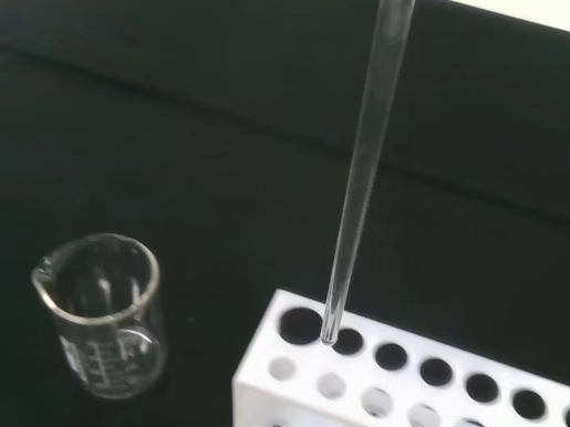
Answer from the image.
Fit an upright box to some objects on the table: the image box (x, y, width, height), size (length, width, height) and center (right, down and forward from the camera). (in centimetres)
1. small clear glass object: [31, 233, 136, 166]; [7.0, 6.6, 9.8]; [-11.5, 7.2, 46.8] cm

